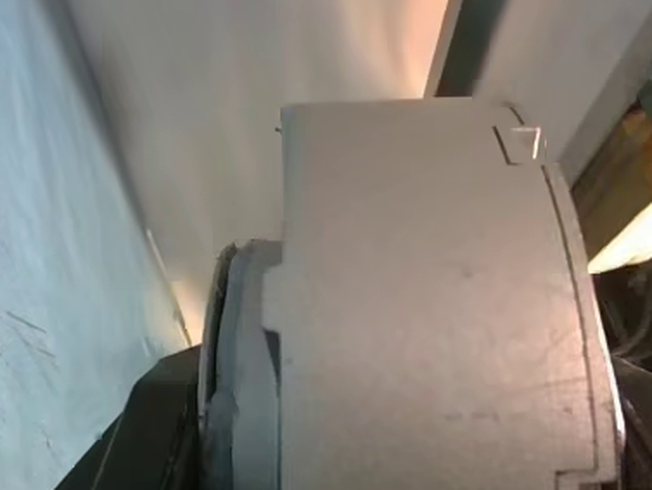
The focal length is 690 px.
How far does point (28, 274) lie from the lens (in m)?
0.296

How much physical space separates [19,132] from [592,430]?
352 millimetres

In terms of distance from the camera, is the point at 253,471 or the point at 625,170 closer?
the point at 253,471

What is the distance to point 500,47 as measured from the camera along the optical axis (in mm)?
843

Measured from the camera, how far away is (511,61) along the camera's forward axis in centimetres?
84.9

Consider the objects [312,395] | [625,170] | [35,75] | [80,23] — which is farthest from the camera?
[625,170]

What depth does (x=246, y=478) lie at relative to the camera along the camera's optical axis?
0.070m

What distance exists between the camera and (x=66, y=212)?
1.425ft

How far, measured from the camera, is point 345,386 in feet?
0.212

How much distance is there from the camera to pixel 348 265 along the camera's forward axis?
71 mm

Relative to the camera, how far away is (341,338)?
67mm

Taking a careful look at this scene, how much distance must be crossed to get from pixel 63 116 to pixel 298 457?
1.656 ft

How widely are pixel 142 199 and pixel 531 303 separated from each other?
0.818 meters

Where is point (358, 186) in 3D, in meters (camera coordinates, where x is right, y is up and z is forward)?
(0.004, 0.006, 0.079)

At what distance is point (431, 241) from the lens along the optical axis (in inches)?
2.90

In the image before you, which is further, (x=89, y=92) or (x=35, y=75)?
(x=89, y=92)

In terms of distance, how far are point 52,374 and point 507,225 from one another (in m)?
0.260

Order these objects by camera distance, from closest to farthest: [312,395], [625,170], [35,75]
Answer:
[312,395], [35,75], [625,170]

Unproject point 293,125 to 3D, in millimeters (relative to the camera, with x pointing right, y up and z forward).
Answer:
(-4, 15, 86)

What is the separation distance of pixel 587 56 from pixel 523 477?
0.841 metres

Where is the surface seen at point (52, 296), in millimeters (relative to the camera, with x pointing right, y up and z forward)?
(-132, -26, 328)

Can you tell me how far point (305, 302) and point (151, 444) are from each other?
22 millimetres

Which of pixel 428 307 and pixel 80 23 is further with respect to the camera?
pixel 80 23
